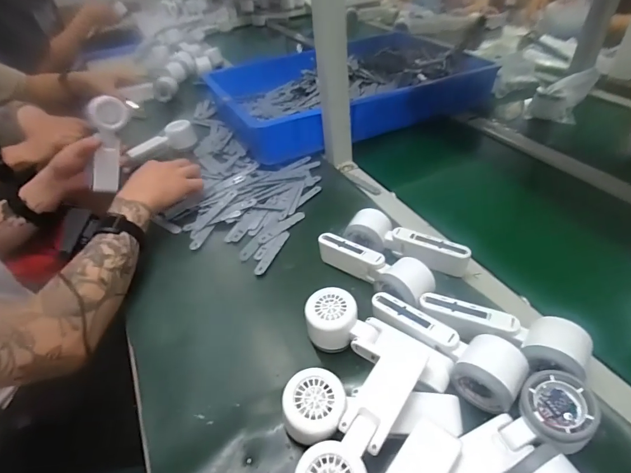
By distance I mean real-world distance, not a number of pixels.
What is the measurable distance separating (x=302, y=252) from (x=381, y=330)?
18.9 centimetres

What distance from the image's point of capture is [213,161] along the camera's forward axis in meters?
0.781

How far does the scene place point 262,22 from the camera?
66.44 inches

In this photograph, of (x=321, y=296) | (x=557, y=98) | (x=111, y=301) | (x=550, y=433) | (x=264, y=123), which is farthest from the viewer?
(x=557, y=98)

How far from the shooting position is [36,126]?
81.3 cm

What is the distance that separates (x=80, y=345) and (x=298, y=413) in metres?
0.271

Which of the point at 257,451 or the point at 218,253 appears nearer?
the point at 257,451

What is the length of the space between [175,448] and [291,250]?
0.284 m

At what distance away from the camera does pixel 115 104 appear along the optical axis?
0.645 m

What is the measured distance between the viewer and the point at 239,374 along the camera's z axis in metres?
0.432

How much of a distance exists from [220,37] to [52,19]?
628 mm

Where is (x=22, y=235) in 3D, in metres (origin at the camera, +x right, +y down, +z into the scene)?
(-0.510, -0.001, 0.684)

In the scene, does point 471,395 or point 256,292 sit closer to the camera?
point 471,395

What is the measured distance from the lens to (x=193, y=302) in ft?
1.637

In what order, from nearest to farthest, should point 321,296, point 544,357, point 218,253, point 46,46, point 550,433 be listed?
point 550,433
point 544,357
point 321,296
point 218,253
point 46,46

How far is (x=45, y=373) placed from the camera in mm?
417

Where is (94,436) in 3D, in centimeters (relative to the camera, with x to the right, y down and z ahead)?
(-58.7, 53.4, 103.2)

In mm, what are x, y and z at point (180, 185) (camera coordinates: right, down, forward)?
(-215, -81, 617)

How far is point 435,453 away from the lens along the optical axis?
0.304m

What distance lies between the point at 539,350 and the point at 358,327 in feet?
0.583

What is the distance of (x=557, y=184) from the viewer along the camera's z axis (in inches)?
25.60

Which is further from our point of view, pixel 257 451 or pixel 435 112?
pixel 435 112

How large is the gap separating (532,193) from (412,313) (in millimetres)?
448
